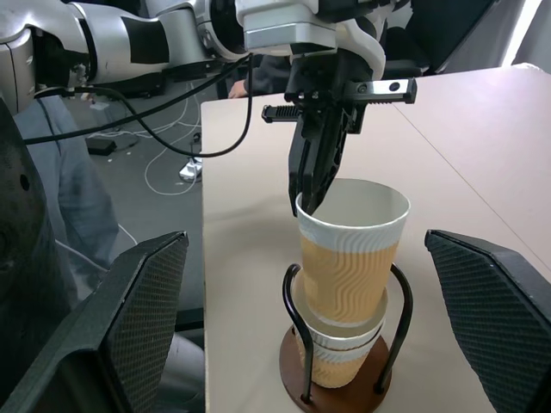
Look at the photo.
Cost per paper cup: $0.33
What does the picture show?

Seen from a wrist camera, a robot arm's black gripper grasps the rim of a white and tan paper cup at a round-based holder with more cups in it, on a light table.

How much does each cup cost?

$0.33 per cup

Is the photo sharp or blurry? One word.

Sharp

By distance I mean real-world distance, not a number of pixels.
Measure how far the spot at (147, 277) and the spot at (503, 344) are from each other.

7.6 centimeters

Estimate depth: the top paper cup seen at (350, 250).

18.6 centimeters

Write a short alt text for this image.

A robot gripper holds a paper cup above a cup holder on a pale table.

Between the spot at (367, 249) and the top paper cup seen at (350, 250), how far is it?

0.9 centimeters

